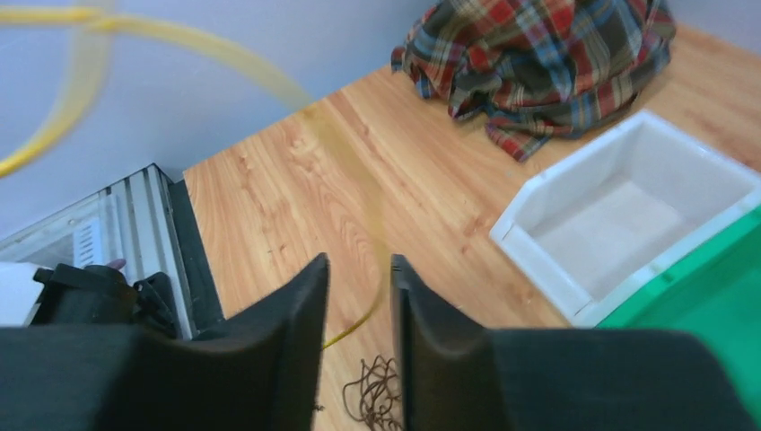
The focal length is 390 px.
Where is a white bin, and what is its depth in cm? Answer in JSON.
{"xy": [619, 210], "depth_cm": 39.1}
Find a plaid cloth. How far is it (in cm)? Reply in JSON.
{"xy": [546, 63], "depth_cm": 44.1}
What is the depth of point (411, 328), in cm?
8.1
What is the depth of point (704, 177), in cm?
33.1
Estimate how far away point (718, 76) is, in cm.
46.3
